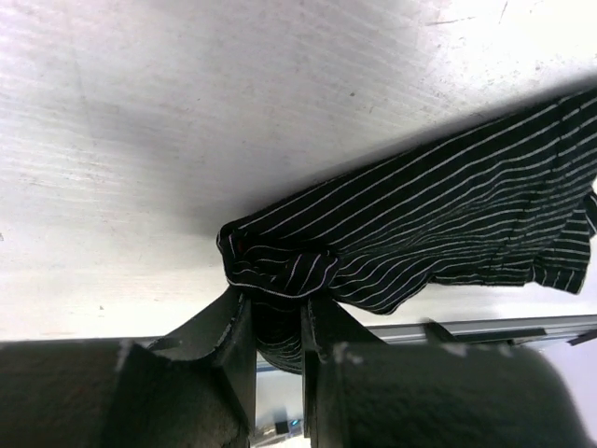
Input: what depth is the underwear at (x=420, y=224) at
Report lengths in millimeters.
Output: about 135mm
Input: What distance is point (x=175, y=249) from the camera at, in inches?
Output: about 5.7in
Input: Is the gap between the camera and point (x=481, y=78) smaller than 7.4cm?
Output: no
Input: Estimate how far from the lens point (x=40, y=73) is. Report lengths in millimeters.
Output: about 77mm
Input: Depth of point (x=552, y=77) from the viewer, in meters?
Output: about 0.110m
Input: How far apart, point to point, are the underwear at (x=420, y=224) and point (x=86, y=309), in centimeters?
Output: about 15.4cm
